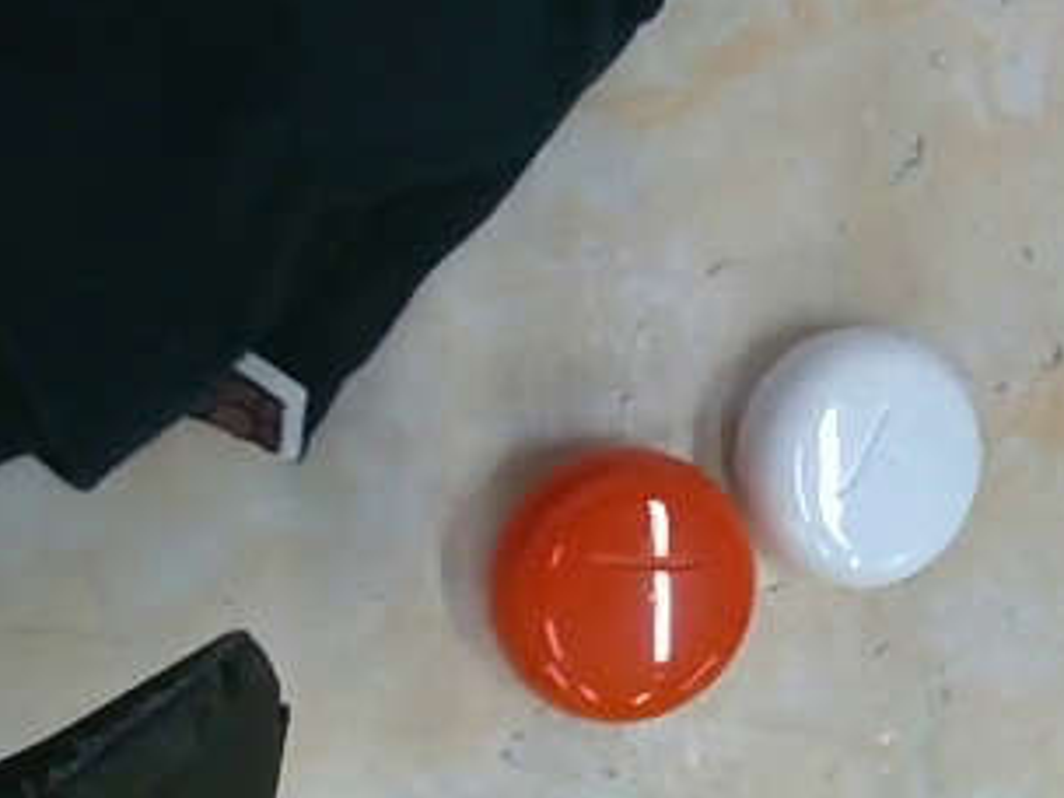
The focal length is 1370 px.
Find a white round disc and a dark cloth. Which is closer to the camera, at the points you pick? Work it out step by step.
White round disc: pixel (855, 442), depth ≈ 25.0 cm
Dark cloth: pixel (54, 36), depth ≈ 17.7 cm
Comparison: 17.7 < 25.0
Closer to the camera: dark cloth
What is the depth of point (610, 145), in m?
0.246
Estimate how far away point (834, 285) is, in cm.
26.7
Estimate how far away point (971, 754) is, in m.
0.294
